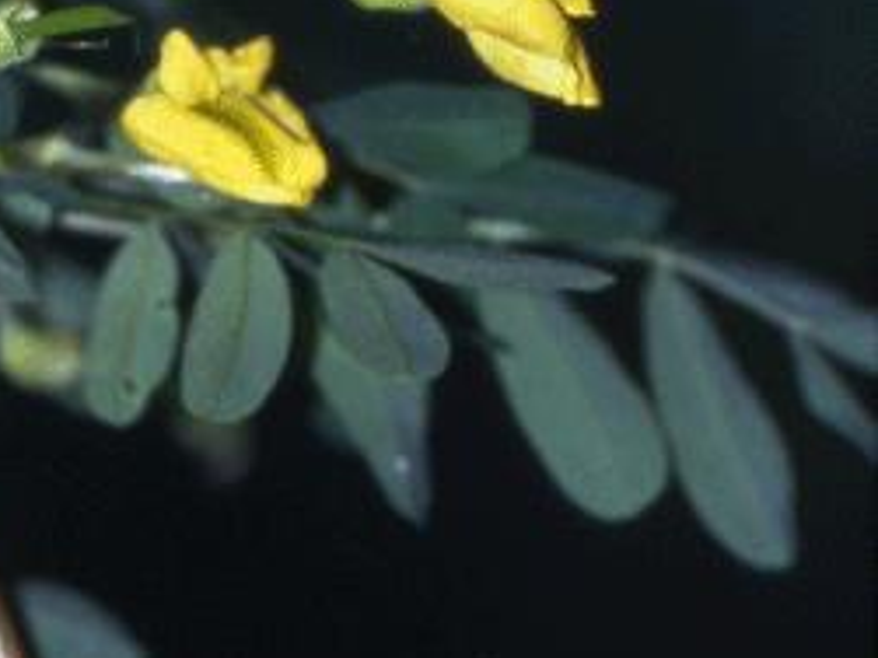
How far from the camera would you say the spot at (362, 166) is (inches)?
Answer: 15.1 inches
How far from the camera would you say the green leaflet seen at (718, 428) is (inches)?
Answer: 15.9 inches
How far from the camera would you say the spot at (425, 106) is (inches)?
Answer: 15.0 inches
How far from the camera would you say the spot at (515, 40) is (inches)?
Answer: 13.6 inches
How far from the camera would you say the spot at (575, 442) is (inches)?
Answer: 15.4 inches
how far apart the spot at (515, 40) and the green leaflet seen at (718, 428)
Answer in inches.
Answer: 2.6 inches
